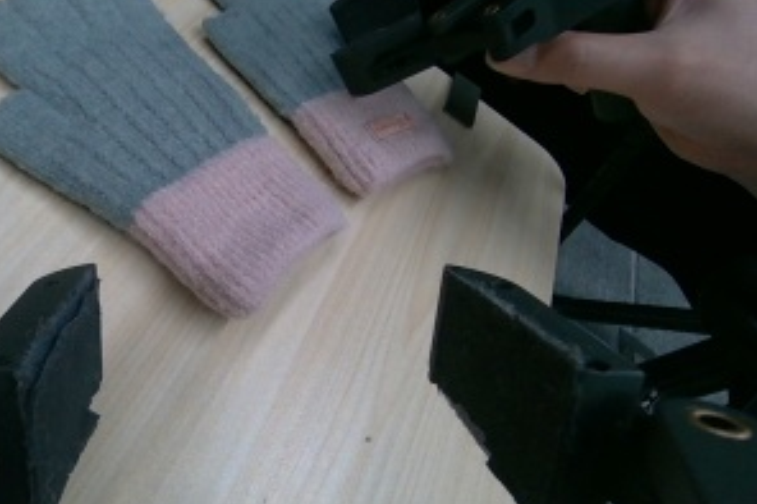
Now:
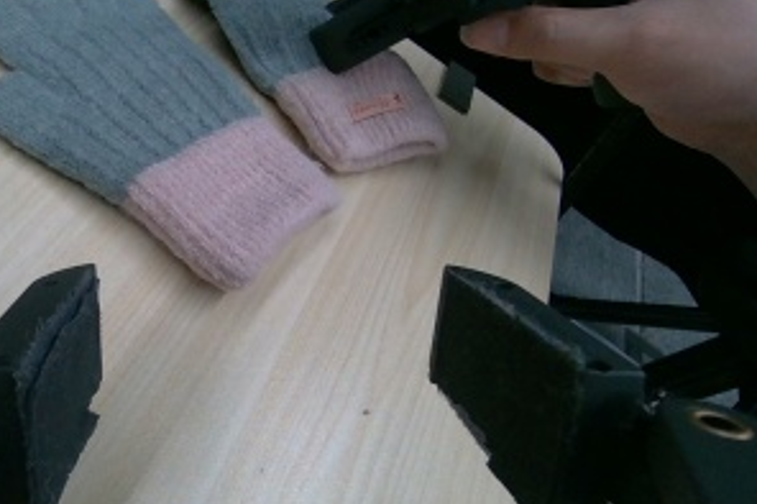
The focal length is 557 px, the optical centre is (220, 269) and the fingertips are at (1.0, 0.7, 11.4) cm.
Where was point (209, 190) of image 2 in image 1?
[215, 215]
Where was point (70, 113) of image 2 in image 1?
[75, 135]
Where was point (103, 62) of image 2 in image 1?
[109, 80]
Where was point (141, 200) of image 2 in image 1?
[147, 227]
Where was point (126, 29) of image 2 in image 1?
[132, 44]
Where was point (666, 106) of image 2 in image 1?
[691, 132]
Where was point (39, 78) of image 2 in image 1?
[44, 96]
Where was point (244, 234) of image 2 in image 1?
[249, 262]
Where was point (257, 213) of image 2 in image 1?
[262, 240]
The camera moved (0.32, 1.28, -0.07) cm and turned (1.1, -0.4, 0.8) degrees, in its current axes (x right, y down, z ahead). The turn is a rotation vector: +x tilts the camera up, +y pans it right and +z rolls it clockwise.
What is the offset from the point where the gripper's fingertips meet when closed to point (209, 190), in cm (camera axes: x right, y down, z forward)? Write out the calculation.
Same point in image 1: (215, 215)
Lens distortion: small
With the camera's turn undone = (215, 215) rotated by (-1.1, 0.4, -0.8) degrees = (218, 226)
Disparity in y = 226 - 190 = 36 px
Pixels from centre = 226 - 269 = -43 px
Depth = (focal length * move down - pixels from centre * move ahead) / disparity = (557 * 1.28 - (-43) * (-0.07)) / 36 = (712.96 - 3.01) / 36 = 709.95 / 36 = 19.7 cm
Right of the camera = (x - centre x) * depth / focal length = (209 - 220) * 19.7 / 557 = -0.4 cm
Down from the camera = (y - centre y) * depth / focal length = (190 - 269) * 19.7 / 557 = -2.8 cm
From the fingertips = (right, down, depth) - fingertips = (-0.4, -2.8, 19.7) - (1.0, 0.7, 11.4) = (-1.4, -3.5, 8.3) cm
Between the fingers? no
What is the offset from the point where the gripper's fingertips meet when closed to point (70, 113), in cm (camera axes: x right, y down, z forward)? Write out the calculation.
Same point in image 1: (75, 135)
Lens distortion: small
With the camera's turn undone = (75, 135) rotated by (-1.1, 0.4, -0.8) degrees = (78, 148)
Disparity in y = 148 - 113 = 35 px
Pixels from centre = 148 - 269 = -121 px
Depth = (focal length * move down - pixels from centre * move ahead) / disparity = (557 * 1.28 - (-121) * (-0.07)) / 35 = (712.96 - 8.47) / 35 = 704.49 / 35 = 20.1 cm
Right of the camera = (x - centre x) * depth / focal length = (70 - 220) * 20.1 / 557 = -5.4 cm
Down from the camera = (y - centre y) * depth / focal length = (113 - 269) * 20.1 / 557 = -5.6 cm
From the fingertips = (right, down, depth) - fingertips = (-5.4, -5.6, 20.1) - (1.0, 0.7, 11.4) = (-6.4, -6.3, 8.7) cm
Between the fingers? no
